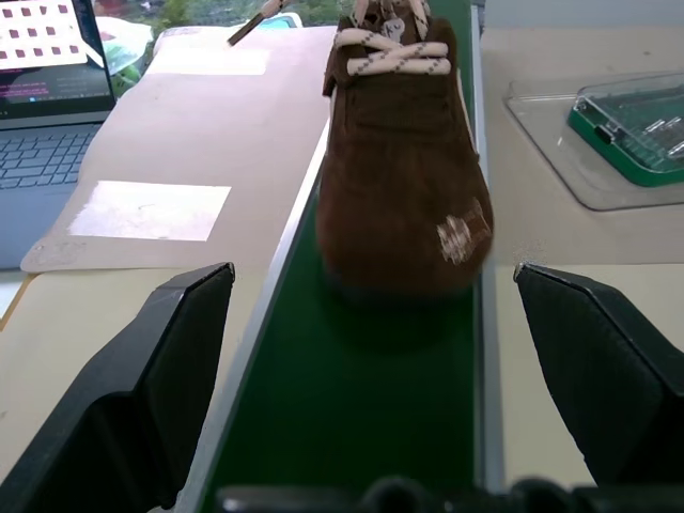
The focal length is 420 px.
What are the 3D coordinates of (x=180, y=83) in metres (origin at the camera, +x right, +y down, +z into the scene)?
(-0.154, -0.167, 0.398)

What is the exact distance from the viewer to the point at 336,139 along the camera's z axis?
0.534 feet

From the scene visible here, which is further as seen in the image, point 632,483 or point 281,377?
point 281,377

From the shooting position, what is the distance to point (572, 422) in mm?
78

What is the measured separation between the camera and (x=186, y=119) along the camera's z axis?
35.9cm

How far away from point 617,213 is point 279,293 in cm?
25.5

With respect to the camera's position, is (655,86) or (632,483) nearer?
(632,483)

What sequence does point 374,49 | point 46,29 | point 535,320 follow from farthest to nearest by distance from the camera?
point 46,29 → point 374,49 → point 535,320

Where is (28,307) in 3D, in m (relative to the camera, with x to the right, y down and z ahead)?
(-0.185, 0.029, 0.245)

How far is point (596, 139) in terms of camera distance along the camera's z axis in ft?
1.08

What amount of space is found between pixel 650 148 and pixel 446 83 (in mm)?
229

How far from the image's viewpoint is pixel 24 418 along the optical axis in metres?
0.20

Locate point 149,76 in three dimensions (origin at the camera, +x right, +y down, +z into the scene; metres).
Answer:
(-0.188, -0.179, 0.409)

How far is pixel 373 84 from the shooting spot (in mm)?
163

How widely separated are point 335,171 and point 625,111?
11.73 inches

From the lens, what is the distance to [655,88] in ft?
1.16

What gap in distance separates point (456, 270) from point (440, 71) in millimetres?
77

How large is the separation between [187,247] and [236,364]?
14.6 cm

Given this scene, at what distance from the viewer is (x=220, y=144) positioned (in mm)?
334

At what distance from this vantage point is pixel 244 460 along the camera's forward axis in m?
0.12

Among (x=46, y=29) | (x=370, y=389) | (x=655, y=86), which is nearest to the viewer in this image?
(x=370, y=389)

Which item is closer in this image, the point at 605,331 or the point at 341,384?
the point at 605,331

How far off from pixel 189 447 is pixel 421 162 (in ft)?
0.38
